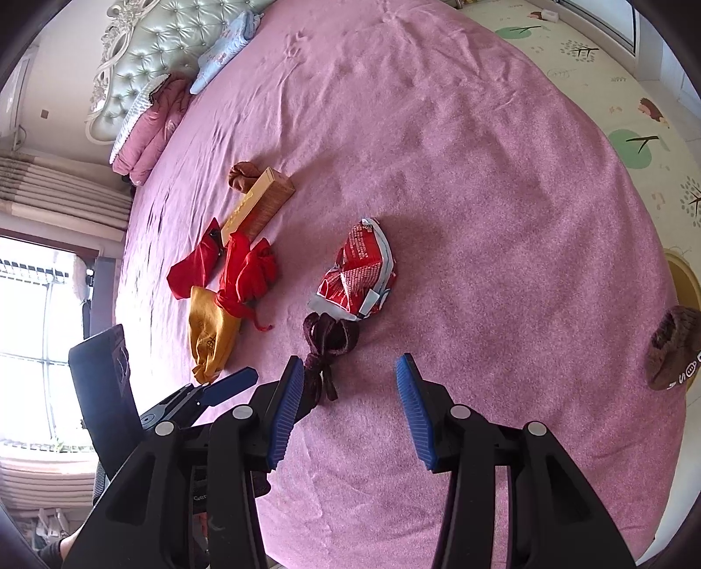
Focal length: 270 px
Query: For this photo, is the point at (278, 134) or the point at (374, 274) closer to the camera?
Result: point at (374, 274)
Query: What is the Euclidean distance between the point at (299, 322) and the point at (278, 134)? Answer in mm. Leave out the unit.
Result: 308
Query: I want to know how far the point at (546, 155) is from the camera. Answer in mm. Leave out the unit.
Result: 166
